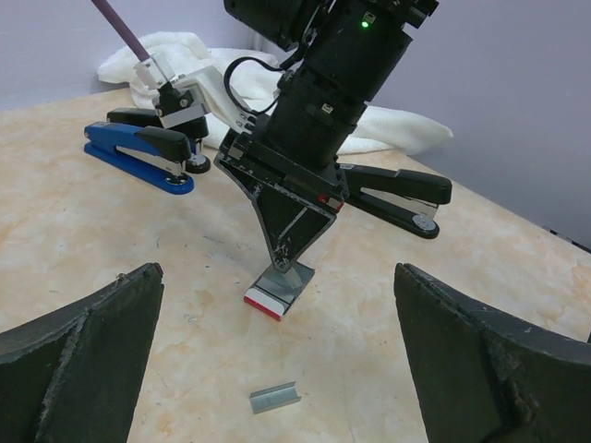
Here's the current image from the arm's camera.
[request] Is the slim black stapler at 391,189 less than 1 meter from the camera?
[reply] yes
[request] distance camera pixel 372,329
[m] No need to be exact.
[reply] 0.37 meters
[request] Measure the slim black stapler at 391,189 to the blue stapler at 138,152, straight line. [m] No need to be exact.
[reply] 0.30 meters
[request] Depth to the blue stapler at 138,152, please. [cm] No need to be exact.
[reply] 46 centimeters
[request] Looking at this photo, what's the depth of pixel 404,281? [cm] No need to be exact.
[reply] 14 centimeters
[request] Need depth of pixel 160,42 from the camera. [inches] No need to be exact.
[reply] 25 inches
